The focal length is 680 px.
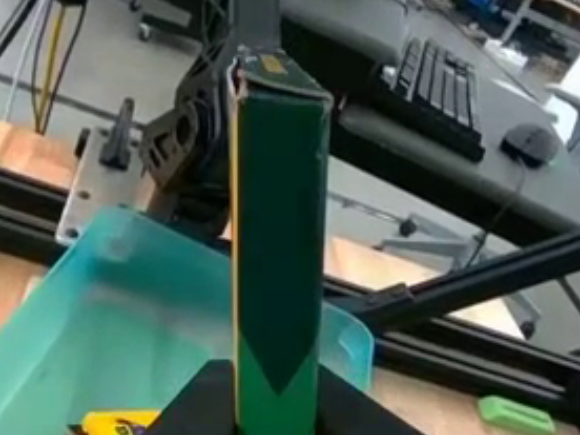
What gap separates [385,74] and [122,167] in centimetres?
39.5

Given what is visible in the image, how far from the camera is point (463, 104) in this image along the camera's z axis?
92.7 centimetres

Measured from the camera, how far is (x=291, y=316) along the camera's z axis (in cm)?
7.7

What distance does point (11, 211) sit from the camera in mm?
465

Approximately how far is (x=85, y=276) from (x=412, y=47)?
747 mm

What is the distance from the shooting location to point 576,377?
57.7 centimetres

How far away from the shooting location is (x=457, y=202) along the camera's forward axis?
805 millimetres

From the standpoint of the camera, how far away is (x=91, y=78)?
2.76m

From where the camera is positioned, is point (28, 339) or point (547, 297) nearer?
point (28, 339)

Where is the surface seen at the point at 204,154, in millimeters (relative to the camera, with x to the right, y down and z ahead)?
(-51, -37, 403)

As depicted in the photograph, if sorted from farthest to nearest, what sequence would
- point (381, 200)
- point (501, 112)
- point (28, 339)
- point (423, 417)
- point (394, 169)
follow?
point (381, 200) > point (501, 112) > point (394, 169) > point (423, 417) > point (28, 339)

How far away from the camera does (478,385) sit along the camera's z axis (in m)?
0.54

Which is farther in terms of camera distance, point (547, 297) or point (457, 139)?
point (547, 297)

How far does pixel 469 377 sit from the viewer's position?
538mm

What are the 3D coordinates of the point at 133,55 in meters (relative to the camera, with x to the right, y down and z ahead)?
(-0.736, -0.750, 3.161)

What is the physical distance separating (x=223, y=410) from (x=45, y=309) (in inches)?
12.81

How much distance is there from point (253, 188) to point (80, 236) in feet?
1.17
